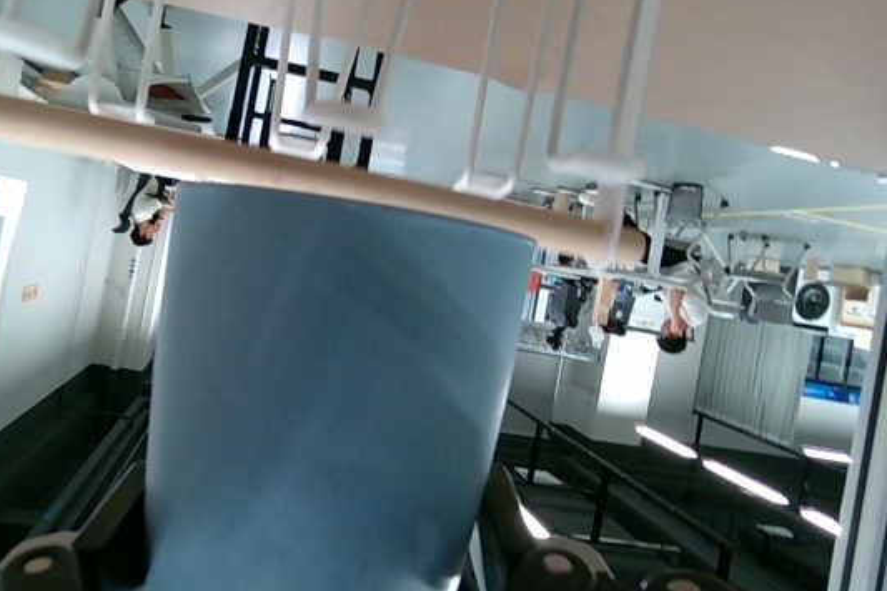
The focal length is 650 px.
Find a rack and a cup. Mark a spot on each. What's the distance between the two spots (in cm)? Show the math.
Rack: at (644, 17), depth ≈ 20.1 cm
Cup: at (330, 417), depth ≈ 10.0 cm
Gap across the image ≈ 13.6 cm
Depth gap = 20.1 − 10.0 = 10.1 cm
Total distance = √(gap across the image² + depth gap²) = √(13.6² + 10.1²) = 16.9 cm
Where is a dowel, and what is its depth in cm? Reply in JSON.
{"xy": [240, 158], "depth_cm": 20.1}
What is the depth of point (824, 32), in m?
0.404
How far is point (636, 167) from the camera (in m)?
0.173
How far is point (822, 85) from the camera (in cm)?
49.2
